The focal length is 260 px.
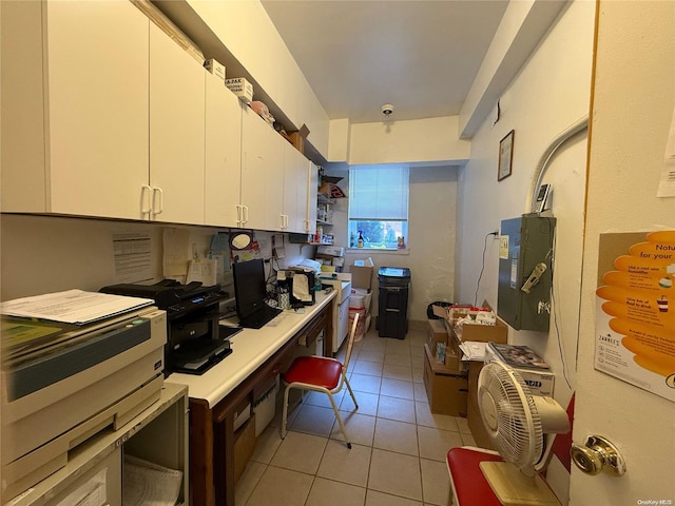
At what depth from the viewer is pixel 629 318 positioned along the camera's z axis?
0.52 m

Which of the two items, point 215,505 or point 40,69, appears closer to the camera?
point 40,69

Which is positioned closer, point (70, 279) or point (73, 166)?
point (73, 166)

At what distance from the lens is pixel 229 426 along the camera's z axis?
112 cm

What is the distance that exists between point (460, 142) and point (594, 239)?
3061 millimetres

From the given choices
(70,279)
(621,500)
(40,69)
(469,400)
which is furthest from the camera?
(469,400)

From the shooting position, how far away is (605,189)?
58cm

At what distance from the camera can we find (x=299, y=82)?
7.93 feet

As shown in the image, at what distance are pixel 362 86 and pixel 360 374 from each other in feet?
9.66

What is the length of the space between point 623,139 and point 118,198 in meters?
1.40

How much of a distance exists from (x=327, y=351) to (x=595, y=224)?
96.3 inches

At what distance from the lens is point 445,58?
7.34 feet

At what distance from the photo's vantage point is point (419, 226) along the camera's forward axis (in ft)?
13.3

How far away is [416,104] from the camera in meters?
2.99

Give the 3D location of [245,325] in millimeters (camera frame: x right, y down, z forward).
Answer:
(-617, 483, 1759)

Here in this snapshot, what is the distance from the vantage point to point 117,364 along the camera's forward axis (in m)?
0.69

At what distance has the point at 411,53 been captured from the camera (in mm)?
2186

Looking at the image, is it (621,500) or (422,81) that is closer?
(621,500)

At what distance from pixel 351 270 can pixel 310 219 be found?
1412 mm

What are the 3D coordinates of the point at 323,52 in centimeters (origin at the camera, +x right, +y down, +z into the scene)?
(-12, -169, 221)

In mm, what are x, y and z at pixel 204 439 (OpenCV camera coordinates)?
(-498, 695, 982)

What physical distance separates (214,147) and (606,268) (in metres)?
1.58

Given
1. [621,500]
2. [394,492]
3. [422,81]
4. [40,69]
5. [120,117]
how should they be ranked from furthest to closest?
1. [422,81]
2. [394,492]
3. [120,117]
4. [40,69]
5. [621,500]
